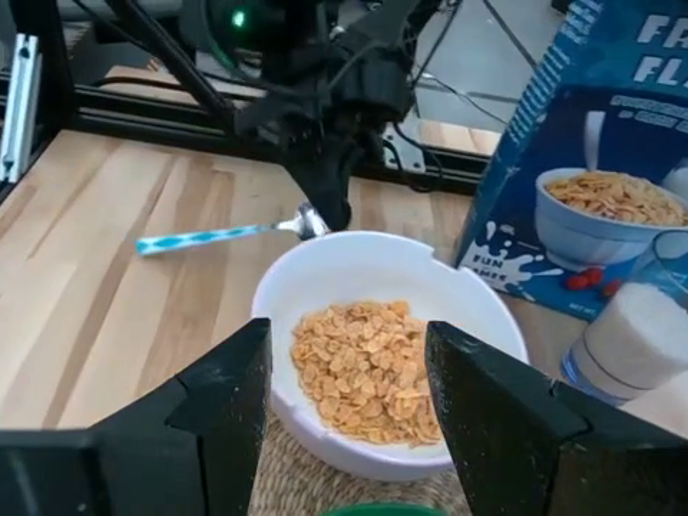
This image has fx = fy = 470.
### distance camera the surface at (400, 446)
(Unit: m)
0.33 meters.

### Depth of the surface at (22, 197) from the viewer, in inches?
17 inches.

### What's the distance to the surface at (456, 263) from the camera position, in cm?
50 centimeters.

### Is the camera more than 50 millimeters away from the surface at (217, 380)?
Yes.

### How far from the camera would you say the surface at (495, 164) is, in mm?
435 millimeters.

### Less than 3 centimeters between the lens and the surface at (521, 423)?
No.

